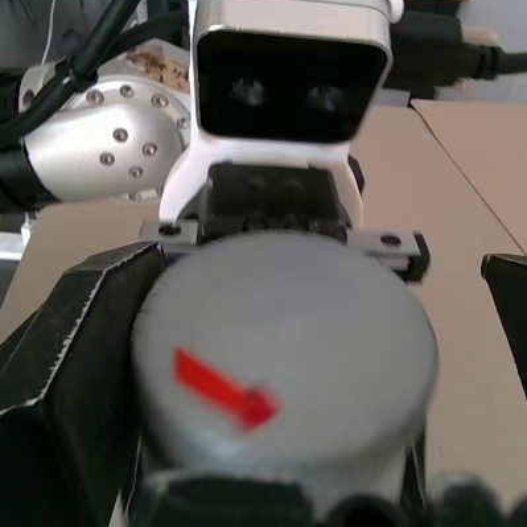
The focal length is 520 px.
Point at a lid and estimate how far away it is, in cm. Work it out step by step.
Location: (281, 354)
Edge pixels: (133, 328), (428, 401)
Apparent span = √((428 − 133)² + (401 − 328)²) = 304 px
Real span ≈ 4.5 cm
Distance = focal length × real span ÷ apparent span = 520 × 4.5 ÷ 304 = 7.7 cm
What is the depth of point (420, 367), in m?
0.080
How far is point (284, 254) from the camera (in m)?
0.100
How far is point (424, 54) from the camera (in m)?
0.128
